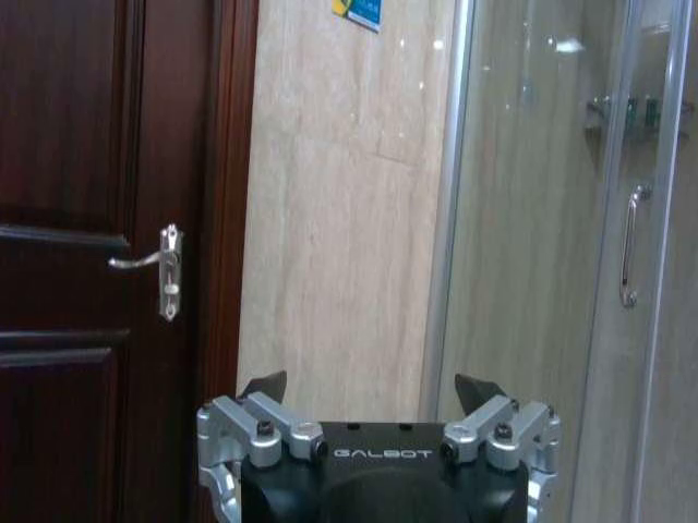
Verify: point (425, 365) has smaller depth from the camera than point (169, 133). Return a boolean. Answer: false
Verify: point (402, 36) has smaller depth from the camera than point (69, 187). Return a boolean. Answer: false
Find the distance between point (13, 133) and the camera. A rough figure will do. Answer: roughly 600 mm
